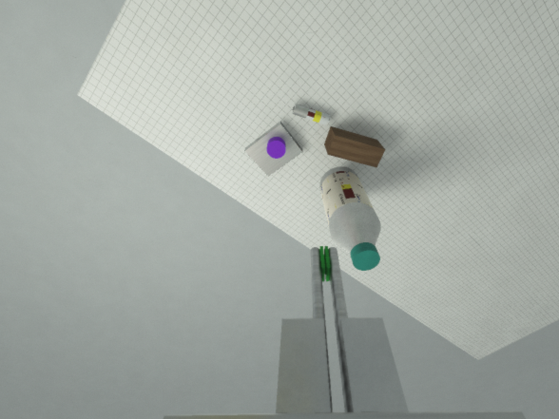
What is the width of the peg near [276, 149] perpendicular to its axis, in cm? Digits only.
2.6

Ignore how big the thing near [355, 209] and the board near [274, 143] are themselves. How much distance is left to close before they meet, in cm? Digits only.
5.3

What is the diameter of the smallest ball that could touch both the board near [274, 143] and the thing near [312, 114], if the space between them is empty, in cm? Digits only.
2.0

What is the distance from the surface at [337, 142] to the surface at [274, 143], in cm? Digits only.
8.5

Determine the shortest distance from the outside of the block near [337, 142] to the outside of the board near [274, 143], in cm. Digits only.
3.2

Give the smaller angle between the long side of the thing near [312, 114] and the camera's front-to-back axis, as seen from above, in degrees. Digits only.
73

